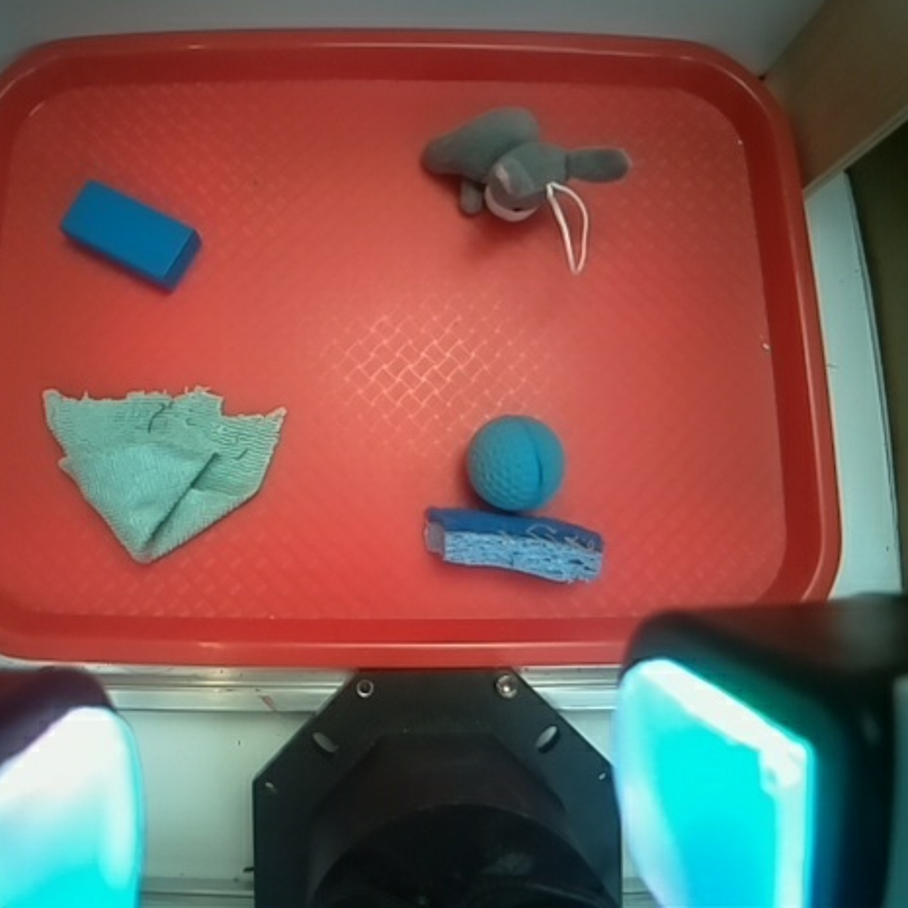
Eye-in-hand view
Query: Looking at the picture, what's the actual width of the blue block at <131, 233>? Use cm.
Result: The blue block at <131, 233> has a width of 3 centimetres.
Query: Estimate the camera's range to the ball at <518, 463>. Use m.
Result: The ball at <518, 463> sits 0.26 metres from the camera.
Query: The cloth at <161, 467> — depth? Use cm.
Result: From where the picture was taken, the cloth at <161, 467> is about 27 centimetres away.
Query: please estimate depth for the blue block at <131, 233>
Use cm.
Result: The depth of the blue block at <131, 233> is 29 centimetres.
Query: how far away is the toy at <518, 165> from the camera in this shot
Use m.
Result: The distance from the camera to the toy at <518, 165> is 0.26 metres.
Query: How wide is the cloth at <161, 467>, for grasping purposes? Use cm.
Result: For the cloth at <161, 467>, the width is 8 centimetres.
